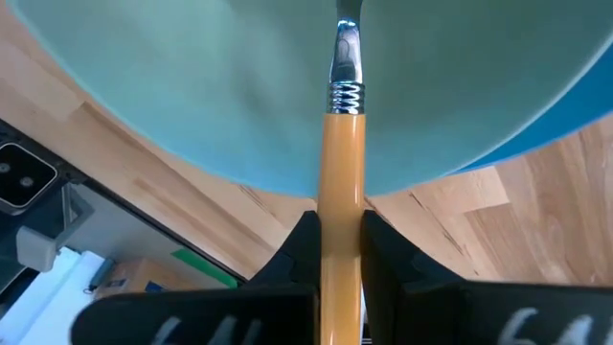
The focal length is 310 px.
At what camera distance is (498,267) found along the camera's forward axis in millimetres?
282

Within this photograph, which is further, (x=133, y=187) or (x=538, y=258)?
(x=133, y=187)

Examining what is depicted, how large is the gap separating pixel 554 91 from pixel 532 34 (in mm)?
16

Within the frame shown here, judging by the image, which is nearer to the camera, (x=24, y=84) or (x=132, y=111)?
(x=132, y=111)

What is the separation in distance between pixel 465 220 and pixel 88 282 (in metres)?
3.360

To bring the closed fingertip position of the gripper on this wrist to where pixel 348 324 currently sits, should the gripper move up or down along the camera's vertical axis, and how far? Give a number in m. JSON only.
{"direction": "down", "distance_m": 0.028}

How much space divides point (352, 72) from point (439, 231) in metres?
0.206

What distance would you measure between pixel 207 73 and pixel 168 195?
0.193m

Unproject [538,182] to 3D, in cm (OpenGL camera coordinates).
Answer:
(15.0, -0.6, -20.4)

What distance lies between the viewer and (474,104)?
9.1 cm

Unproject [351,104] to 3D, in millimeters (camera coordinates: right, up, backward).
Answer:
(12, 21, -94)

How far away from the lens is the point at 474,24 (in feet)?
0.303

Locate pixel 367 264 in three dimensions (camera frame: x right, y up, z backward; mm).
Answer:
(16, -25, -87)

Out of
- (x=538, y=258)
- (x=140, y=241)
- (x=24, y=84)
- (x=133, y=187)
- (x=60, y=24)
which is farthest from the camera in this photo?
(x=140, y=241)

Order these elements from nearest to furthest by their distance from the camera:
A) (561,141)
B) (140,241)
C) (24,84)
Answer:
(561,141)
(24,84)
(140,241)

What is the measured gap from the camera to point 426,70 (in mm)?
106

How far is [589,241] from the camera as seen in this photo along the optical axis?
0.234 meters

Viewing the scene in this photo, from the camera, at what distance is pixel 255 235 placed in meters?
0.317

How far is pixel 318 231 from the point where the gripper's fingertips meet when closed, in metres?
0.021

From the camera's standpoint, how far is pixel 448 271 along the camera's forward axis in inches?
2.62

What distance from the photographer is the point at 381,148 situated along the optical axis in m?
0.116

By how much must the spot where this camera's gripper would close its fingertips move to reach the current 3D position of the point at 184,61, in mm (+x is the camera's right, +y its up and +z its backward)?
(-63, 65, -19)

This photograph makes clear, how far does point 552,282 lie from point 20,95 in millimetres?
470

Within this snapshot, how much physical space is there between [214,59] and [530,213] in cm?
23.5

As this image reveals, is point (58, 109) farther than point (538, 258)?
No

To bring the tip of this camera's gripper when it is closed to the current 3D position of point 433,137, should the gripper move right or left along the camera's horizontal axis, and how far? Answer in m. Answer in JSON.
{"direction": "right", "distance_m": 0.029}

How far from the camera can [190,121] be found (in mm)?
123
